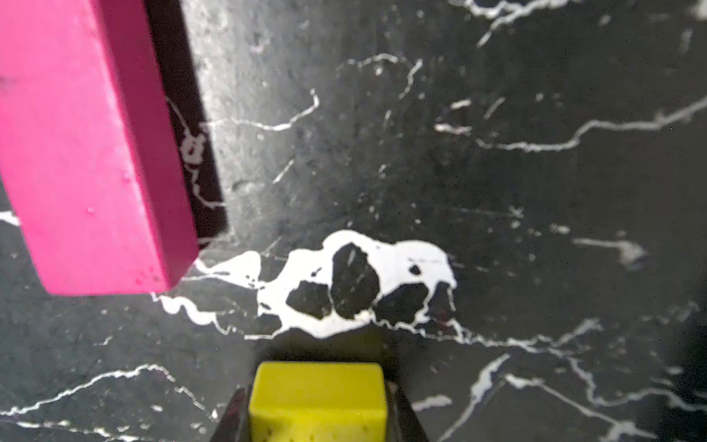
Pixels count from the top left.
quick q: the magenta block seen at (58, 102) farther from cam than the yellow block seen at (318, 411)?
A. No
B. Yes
A

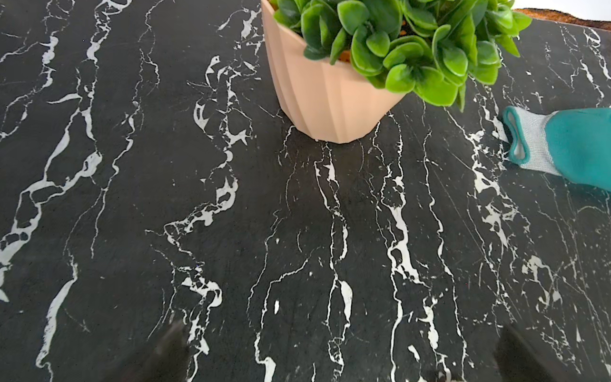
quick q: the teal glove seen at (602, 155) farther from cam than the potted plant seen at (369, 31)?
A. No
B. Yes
B

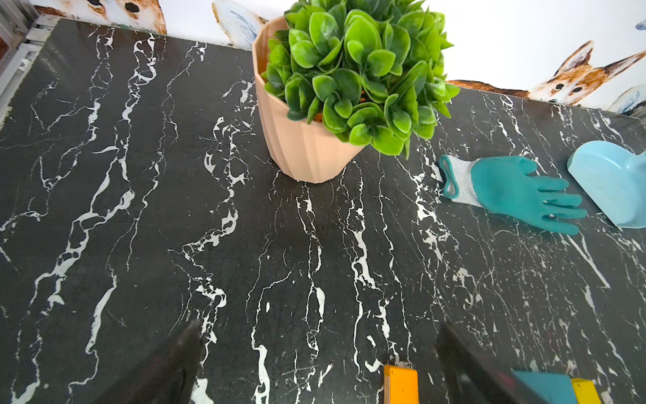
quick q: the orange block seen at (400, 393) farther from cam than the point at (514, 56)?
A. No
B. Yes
A

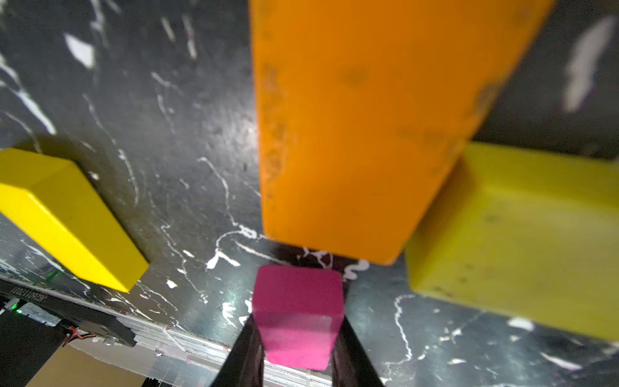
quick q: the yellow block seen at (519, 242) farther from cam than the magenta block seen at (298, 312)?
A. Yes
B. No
B

